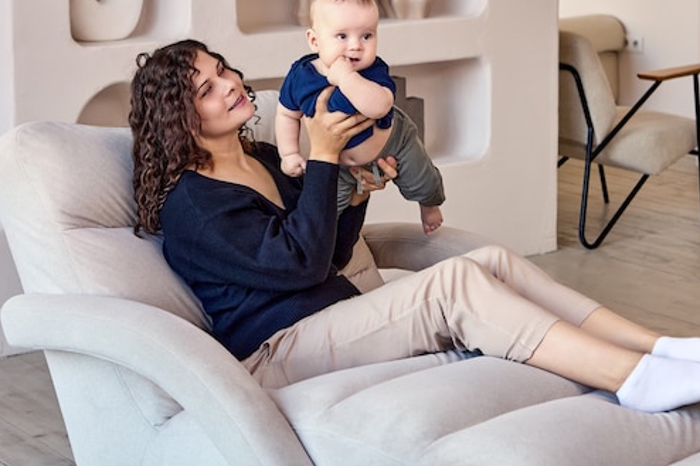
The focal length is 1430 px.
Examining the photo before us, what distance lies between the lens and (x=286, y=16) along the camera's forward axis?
4920 mm

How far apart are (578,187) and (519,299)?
3.74 m

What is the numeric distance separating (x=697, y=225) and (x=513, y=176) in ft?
3.00

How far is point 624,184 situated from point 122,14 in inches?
117

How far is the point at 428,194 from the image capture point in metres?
3.18

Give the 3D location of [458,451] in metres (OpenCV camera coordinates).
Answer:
(0.18, 0.35, 2.31)

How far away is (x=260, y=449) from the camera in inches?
94.1

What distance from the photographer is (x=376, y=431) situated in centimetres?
236

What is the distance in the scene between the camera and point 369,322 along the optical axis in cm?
277

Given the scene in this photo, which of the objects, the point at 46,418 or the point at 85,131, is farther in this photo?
the point at 46,418

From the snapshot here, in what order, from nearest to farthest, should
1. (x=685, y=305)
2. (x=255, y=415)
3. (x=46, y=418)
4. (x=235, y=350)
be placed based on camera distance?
(x=255, y=415) < (x=235, y=350) < (x=46, y=418) < (x=685, y=305)

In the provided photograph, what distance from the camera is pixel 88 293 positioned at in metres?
2.76

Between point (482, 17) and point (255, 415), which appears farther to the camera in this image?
point (482, 17)

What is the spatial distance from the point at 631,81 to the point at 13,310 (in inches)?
199

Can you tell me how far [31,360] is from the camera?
418 cm

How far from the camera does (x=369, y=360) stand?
2784 millimetres

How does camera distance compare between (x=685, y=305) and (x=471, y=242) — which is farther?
(x=685, y=305)

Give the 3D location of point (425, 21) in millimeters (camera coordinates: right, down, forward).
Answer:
(260, -724, 4879)

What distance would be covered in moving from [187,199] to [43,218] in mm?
287

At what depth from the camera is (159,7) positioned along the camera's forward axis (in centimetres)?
442

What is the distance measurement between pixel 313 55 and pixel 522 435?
3.33 ft

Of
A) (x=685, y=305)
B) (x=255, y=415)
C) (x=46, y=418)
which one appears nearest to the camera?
(x=255, y=415)

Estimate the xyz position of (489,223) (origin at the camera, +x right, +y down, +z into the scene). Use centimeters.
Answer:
(51, -4, 520)
